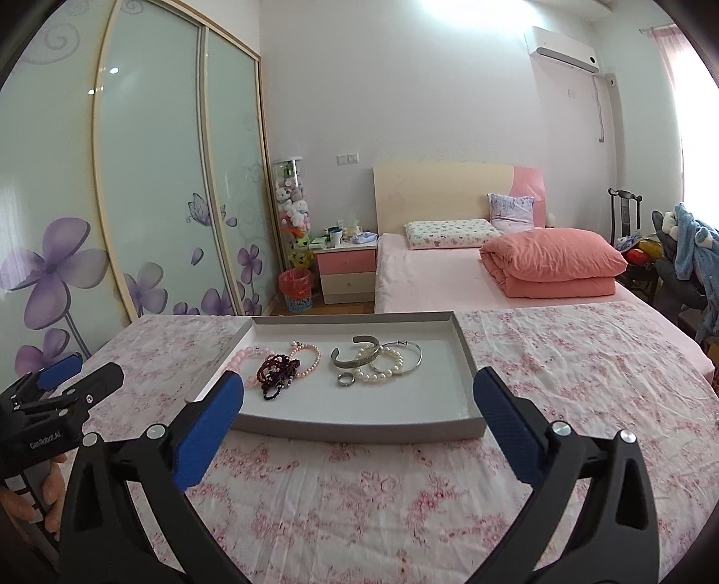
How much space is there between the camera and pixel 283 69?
178.1 cm

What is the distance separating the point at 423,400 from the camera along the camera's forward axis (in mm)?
291

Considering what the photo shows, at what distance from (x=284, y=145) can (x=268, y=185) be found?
0.382 meters

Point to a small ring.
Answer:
(346, 380)

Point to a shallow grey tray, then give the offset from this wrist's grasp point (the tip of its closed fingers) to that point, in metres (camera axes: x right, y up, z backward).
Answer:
(467, 359), offset (0.131, -0.046, -0.184)

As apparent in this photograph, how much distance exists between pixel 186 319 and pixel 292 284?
152.4 centimetres

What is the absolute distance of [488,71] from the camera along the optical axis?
5.322 ft

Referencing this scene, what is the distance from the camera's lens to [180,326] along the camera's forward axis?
50.7 centimetres

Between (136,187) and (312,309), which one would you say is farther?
(312,309)

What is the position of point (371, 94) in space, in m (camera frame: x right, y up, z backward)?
(0.104, 1.609, -1.848)

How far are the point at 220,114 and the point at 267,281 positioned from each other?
1.343 metres

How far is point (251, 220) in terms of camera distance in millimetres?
1912

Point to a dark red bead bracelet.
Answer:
(276, 370)

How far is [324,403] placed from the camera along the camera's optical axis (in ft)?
0.989

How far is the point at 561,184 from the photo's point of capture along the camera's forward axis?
1.935 m

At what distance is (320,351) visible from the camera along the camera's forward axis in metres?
0.396

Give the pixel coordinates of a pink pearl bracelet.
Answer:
[310, 354]

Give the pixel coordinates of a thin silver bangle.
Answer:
(411,354)

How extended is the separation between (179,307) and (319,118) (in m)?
1.799

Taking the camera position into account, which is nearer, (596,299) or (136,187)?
(136,187)

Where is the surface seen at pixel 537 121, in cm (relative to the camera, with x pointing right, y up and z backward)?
(158.6, 152.1, -173.7)

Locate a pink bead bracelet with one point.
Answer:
(243, 356)

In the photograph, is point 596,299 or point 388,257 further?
point 388,257
